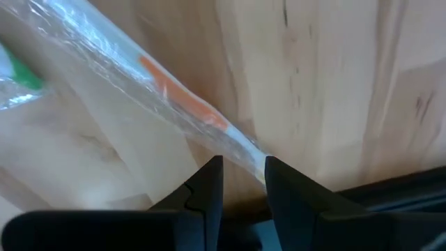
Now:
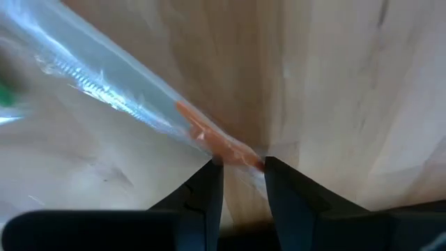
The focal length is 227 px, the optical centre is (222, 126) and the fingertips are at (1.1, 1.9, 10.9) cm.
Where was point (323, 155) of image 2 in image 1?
[275, 130]
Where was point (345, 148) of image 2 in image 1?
[292, 124]
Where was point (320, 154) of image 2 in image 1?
[273, 129]
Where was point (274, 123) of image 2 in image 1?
[229, 100]
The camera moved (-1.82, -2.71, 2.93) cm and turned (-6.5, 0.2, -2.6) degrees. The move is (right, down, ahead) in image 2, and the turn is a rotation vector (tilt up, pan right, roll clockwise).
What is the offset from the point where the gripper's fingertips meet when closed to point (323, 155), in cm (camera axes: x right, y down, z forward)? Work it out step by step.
In image 1: (275, 130)
Lens distortion: small
Without the rotation = (275, 130) rotated by (6.5, -0.2, 2.6) degrees = (275, 107)
Shift in x = 275 - 323 = -48 px
Pixels from centre = 275 - 222 = 53 px
Depth = (focal length * move right - pixels from centre * move ahead) / shift = (227 * (-1.82) - 53 * 2.93) / (-48) = (-413.14 - 155.29) / (-48) = -568.43 / (-48) = 11.8 cm
Right of the camera = (x - centre x) * depth / focal length = (323 - 222) * 11.8 / 227 = 5.3 cm
Down from the camera = (y - centre y) * depth / focal length = (155 - 126) * 11.8 / 227 = 1.5 cm
From the fingertips = (right, down, depth) - fingertips = (5.3, 1.5, 11.8) - (1.1, 1.9, 10.9) = (4.2, -0.4, 0.9) cm
Would the fingertips close on that exact spot? maybe
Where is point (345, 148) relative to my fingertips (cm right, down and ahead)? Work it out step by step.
In image 1: (292, 124)
Lens distortion: small
Without the rotation = (292, 124) rotated by (6.5, -0.2, 2.6) degrees = (292, 101)
Shift in x = 292 - 345 = -53 px
Pixels from centre = 292 - 222 = 70 px
Depth = (focal length * move right - pixels from centre * move ahead) / shift = (227 * (-1.82) - 70 * 2.93) / (-53) = (-413.14 - 205.1) / (-53) = -618.24 / (-53) = 11.7 cm
Right of the camera = (x - centre x) * depth / focal length = (345 - 222) * 11.7 / 227 = 6.3 cm
Down from the camera = (y - centre y) * depth / focal length = (148 - 126) * 11.7 / 227 = 1.1 cm
From the fingertips = (right, down, depth) - fingertips = (6.3, 1.1, 11.7) - (1.1, 1.9, 10.9) = (5.2, -0.8, 0.8) cm
Would the fingertips close on that exact spot? no
